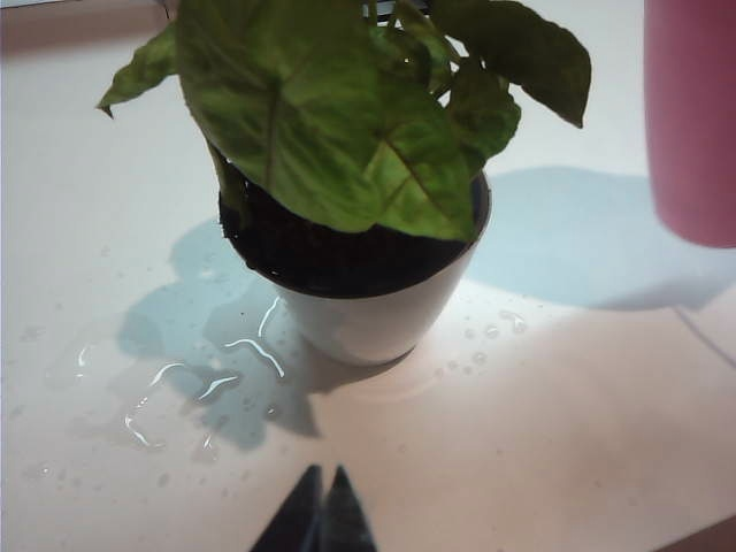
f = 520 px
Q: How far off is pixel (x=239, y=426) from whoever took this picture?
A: About 32.5 cm.
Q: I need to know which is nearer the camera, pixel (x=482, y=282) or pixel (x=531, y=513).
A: Pixel (x=531, y=513).
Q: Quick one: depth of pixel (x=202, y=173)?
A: About 45.3 cm.
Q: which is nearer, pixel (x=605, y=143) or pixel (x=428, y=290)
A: Pixel (x=428, y=290).
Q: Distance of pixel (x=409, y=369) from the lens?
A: About 35.2 cm.
